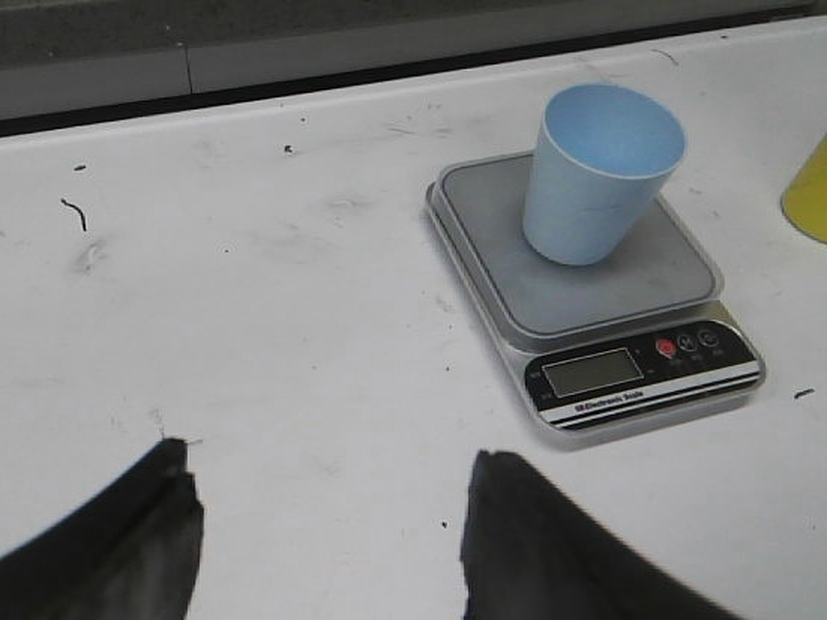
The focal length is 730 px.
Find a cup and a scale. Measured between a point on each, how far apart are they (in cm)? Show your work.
Cup: pixel (611, 143), depth ≈ 42.6 cm
Scale: pixel (619, 346), depth ≈ 42.7 cm
Difference in the image plane ≈ 11.7 cm
Depth difference = 42.7 - 42.6 = 0.1 cm
Distance = sqrt(difference in the image plane^2 + depth difference^2) = sqrt(11.7^2 + 0.1^2) = 11.7 cm
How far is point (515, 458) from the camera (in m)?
0.112
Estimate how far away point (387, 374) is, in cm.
43.3
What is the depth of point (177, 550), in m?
0.107
